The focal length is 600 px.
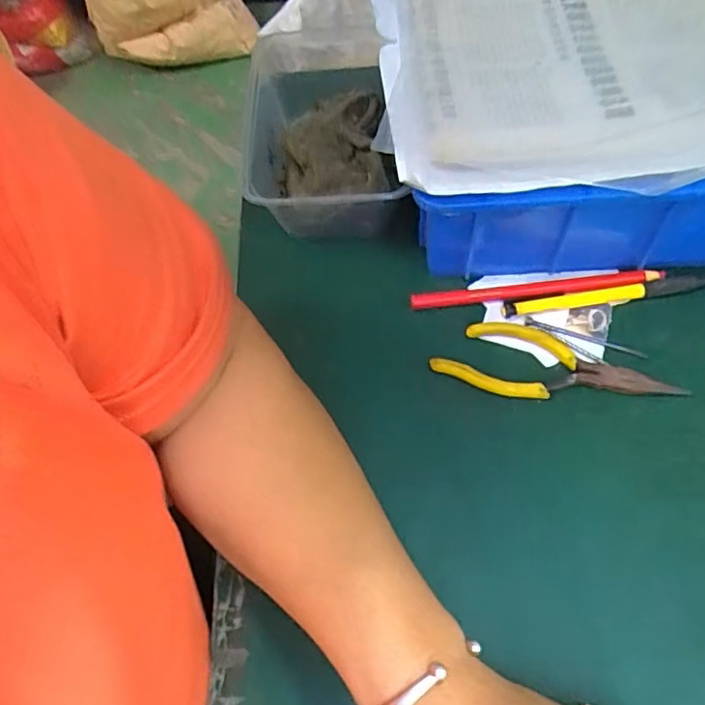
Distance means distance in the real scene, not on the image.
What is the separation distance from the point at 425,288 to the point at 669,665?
0.811 ft

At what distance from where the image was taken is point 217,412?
0.29 m

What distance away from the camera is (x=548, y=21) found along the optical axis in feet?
1.26

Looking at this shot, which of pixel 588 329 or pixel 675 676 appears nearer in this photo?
pixel 675 676

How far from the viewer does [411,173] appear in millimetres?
326

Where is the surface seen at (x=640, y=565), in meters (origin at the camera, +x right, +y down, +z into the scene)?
(0.154, 0.113, 0.321)

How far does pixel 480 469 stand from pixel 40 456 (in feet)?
0.78

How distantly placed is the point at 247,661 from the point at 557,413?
0.712 ft

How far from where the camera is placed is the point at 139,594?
23.2cm

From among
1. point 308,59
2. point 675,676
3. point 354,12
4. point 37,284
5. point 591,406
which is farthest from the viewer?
point 354,12

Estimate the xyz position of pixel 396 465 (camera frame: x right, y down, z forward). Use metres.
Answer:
(0.026, 0.067, 0.355)

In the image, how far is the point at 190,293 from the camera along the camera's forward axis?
0.25 meters

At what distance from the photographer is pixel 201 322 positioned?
0.854 feet

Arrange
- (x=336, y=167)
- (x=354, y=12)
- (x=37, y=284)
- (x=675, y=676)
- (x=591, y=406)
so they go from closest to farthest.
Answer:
(x=37, y=284) → (x=675, y=676) → (x=591, y=406) → (x=336, y=167) → (x=354, y=12)

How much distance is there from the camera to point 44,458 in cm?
18.6

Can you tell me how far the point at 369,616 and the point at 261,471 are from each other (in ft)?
0.26

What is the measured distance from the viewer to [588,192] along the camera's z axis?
1.042 feet

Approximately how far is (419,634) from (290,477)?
8.7cm

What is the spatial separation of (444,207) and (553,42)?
0.14 m

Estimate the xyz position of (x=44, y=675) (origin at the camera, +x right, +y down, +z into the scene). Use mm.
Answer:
(-95, 100, 186)

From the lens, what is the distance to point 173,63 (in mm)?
1969

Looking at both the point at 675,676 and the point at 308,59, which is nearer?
the point at 675,676

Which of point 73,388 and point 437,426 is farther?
point 437,426
